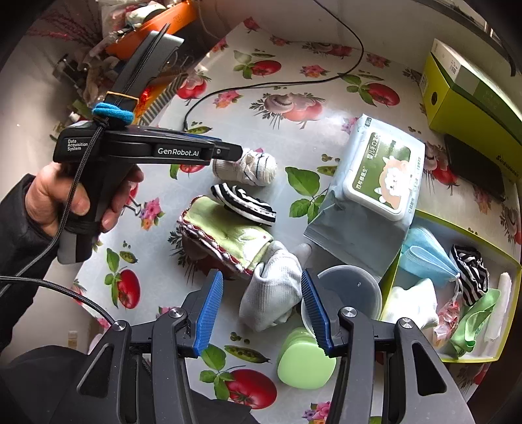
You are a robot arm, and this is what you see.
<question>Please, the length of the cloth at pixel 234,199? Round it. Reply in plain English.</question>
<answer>Somewhere around 8 centimetres.</answer>
